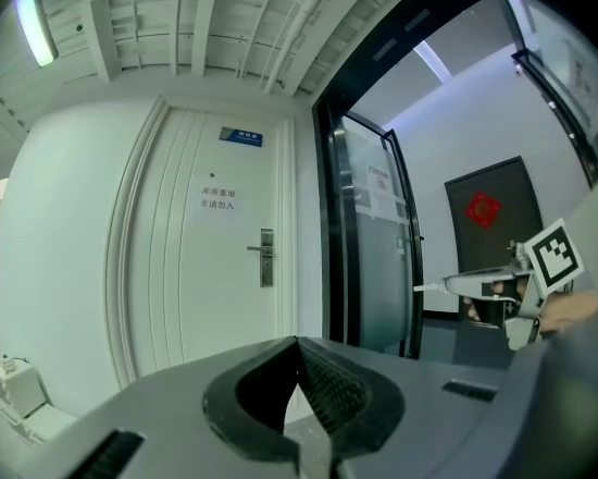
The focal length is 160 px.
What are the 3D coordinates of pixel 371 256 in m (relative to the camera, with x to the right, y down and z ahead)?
(0.489, 0.109, 1.052)

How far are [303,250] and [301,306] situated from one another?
346mm

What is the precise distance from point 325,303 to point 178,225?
973 mm

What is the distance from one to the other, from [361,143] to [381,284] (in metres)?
1.23

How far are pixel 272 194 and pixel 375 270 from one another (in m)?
0.86

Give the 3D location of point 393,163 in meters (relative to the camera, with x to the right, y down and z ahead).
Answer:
(0.981, -0.808, 1.525)

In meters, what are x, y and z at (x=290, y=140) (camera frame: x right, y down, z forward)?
(-0.062, -0.772, 1.190)

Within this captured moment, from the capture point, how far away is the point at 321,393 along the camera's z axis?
6.8 cm

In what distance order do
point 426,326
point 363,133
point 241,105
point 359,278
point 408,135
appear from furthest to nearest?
point 408,135, point 426,326, point 363,133, point 241,105, point 359,278

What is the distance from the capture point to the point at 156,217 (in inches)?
28.48

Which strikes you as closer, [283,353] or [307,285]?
[283,353]

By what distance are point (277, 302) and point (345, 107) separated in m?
1.82

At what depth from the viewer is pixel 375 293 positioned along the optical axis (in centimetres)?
100.8

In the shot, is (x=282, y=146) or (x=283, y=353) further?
(x=282, y=146)

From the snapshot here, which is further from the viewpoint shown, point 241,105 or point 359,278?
point 241,105

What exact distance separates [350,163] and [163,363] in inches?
68.59

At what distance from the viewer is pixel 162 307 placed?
2.101 feet

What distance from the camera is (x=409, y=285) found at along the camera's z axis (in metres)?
1.22

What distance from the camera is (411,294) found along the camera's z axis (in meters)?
1.21

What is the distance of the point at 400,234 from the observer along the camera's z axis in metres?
1.28

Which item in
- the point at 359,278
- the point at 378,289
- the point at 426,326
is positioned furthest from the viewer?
the point at 426,326

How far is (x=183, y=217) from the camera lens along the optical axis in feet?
2.60

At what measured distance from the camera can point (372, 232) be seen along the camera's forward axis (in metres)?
1.11
